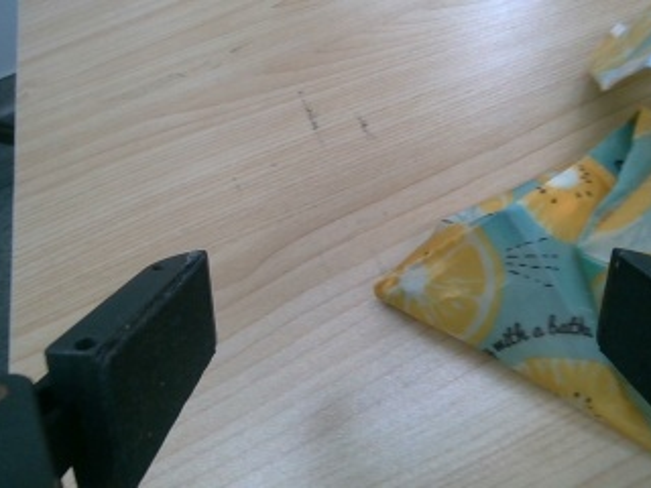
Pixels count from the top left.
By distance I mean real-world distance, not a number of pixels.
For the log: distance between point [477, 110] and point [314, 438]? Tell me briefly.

My estimate is 0.150 meters.

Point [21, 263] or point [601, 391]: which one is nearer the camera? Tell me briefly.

Looks like point [601, 391].

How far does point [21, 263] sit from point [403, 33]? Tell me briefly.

0.214 meters

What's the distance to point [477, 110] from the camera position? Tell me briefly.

Approximately 0.193 meters.

